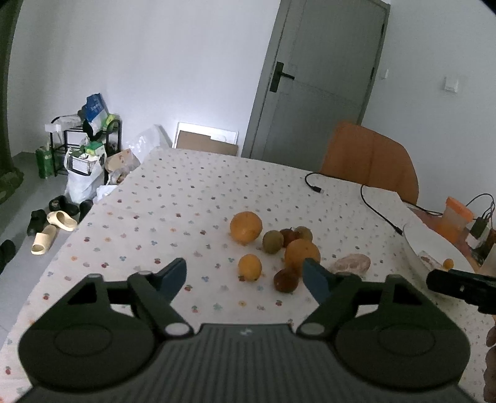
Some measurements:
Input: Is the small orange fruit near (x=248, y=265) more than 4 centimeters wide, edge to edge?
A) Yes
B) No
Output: B) No
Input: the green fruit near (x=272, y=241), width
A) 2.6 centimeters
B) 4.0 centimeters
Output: A) 2.6 centimeters
